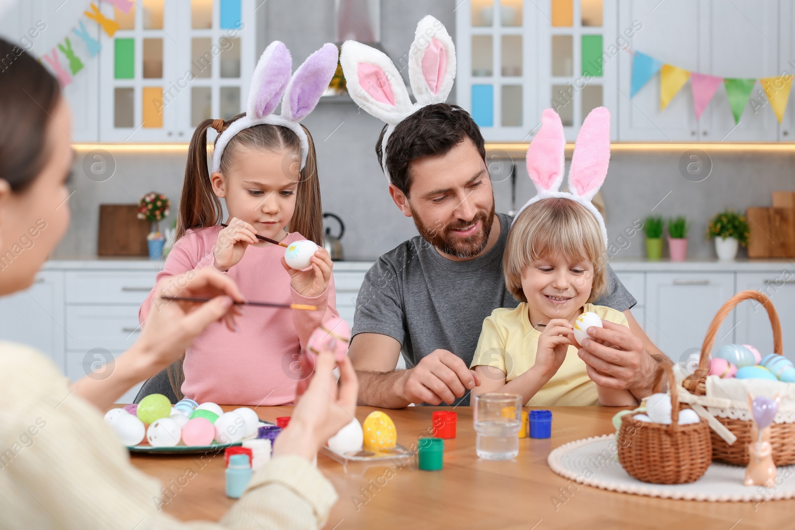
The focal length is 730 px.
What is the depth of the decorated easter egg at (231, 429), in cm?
108.2
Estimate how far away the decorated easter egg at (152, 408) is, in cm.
111.4
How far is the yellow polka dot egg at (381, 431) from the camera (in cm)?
108.1
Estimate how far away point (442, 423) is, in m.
1.214
